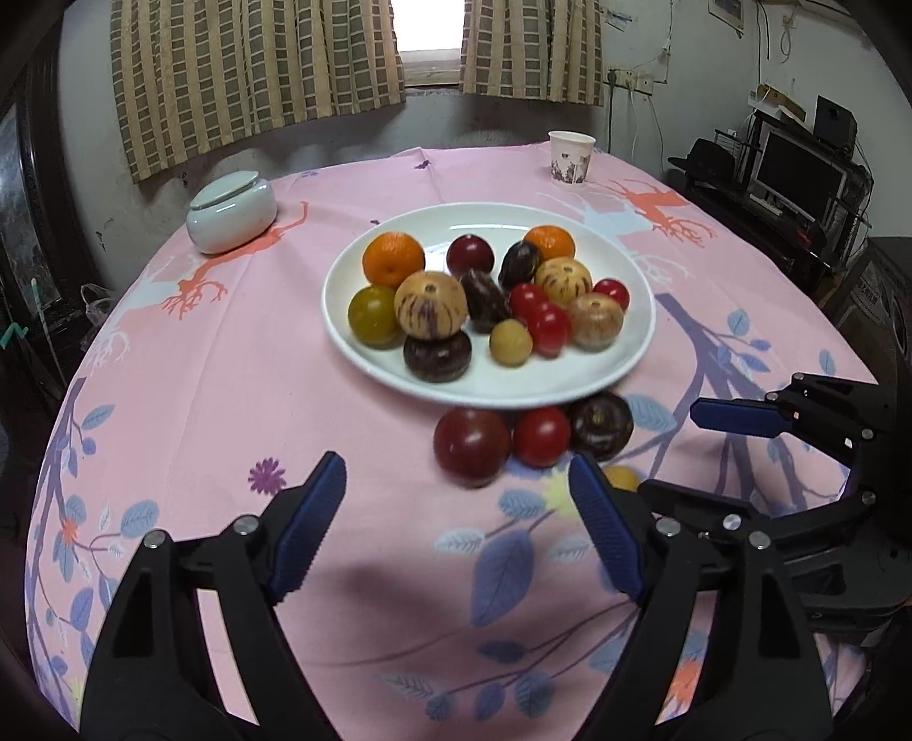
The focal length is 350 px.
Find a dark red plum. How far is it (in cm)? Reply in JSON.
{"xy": [472, 448], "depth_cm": 16.1}
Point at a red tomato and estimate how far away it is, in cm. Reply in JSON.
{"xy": [542, 436], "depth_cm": 17.2}
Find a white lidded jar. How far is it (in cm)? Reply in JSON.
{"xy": [231, 214], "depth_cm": 35.1}
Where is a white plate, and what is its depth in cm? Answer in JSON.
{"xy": [491, 388], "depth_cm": 21.5}
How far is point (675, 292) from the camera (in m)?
0.292
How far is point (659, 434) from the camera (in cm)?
19.4
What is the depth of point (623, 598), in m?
0.128
